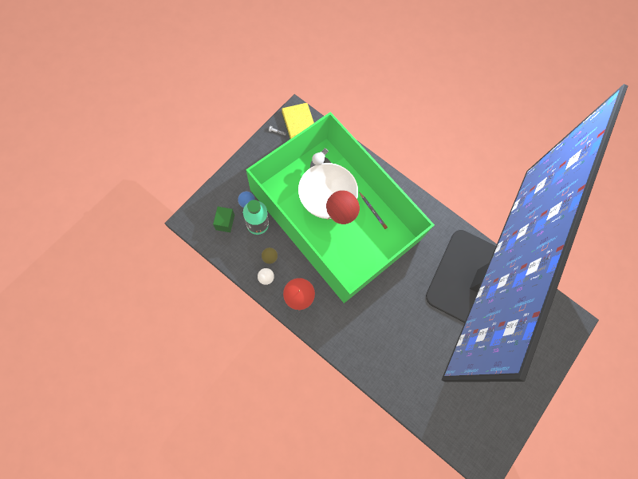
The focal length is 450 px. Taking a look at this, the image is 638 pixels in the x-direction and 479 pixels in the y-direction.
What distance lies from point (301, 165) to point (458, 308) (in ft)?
1.782

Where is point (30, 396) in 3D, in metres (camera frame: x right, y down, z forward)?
(-1.157, 0.629, 1.808)

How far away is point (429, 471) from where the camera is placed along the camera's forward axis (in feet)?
5.941

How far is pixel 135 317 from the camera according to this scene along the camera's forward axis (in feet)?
6.316

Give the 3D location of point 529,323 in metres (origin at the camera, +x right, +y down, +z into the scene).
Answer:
(0.316, 0.127, 0.679)

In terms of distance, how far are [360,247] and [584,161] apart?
529mm

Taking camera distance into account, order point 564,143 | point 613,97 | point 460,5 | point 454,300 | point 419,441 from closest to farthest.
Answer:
point 613,97, point 564,143, point 454,300, point 419,441, point 460,5

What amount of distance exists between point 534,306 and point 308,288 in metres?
0.501

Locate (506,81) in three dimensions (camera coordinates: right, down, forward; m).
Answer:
(0.998, -0.841, 2.405)

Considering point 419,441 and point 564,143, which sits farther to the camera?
point 419,441

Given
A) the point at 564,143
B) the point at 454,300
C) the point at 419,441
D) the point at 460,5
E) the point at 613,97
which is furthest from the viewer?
the point at 460,5

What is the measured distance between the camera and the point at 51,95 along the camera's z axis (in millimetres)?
2222

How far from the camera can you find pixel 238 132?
87.39 inches

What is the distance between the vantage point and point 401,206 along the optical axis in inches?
43.95

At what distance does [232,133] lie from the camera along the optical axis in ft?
7.271

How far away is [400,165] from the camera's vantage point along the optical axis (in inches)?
87.30

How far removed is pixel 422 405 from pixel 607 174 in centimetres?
186.9

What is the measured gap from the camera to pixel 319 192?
1.178m

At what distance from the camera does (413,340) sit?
3.558 feet

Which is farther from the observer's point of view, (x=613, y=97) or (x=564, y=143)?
(x=564, y=143)

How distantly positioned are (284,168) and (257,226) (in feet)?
0.664

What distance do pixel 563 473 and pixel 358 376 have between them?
53.37 inches

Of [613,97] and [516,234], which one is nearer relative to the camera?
[613,97]
